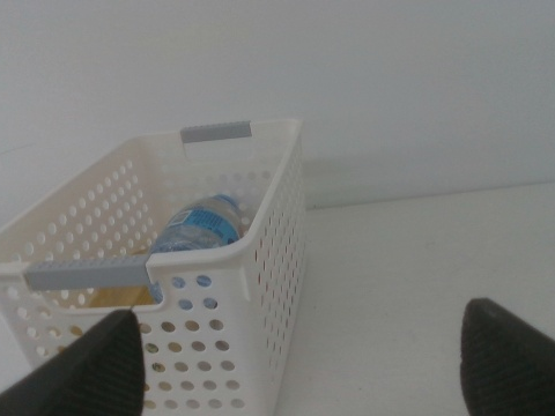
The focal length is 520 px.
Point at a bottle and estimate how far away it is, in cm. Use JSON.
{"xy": [205, 227], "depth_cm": 40.2}
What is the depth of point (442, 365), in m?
0.38
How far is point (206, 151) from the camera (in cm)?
53.4
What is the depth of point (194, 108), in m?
0.61
